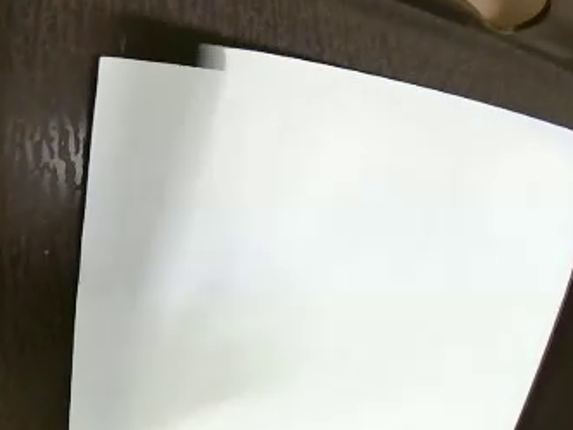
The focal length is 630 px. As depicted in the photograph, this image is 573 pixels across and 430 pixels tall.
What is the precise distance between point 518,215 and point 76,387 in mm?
179

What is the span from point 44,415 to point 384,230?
0.408 feet

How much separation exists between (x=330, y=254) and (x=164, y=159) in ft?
0.214

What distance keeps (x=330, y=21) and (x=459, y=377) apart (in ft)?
0.521

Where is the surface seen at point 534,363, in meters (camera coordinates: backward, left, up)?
(-0.280, -0.121, -0.068)

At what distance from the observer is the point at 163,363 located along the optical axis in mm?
182

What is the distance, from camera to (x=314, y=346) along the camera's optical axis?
20.9 centimetres

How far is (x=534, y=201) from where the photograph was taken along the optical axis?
0.245 meters

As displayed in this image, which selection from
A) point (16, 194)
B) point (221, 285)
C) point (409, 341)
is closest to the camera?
point (16, 194)

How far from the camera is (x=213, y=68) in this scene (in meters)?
0.164

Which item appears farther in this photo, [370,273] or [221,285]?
[370,273]

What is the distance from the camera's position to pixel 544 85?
230 mm

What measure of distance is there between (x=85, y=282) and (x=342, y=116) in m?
0.090

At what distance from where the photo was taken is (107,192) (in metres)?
0.160

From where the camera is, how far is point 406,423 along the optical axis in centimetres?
24.6

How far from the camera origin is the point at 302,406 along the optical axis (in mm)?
215

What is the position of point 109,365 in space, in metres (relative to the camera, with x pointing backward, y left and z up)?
(-0.174, 0.052, -0.044)

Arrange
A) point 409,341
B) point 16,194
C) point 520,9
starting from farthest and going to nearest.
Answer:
point 409,341 → point 520,9 → point 16,194

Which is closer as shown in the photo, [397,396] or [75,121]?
[75,121]

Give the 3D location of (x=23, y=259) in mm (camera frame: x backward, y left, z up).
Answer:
(-153, 69, -11)

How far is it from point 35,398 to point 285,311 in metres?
0.083

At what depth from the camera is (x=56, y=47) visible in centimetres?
14.3

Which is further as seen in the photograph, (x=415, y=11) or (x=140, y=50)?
(x=415, y=11)
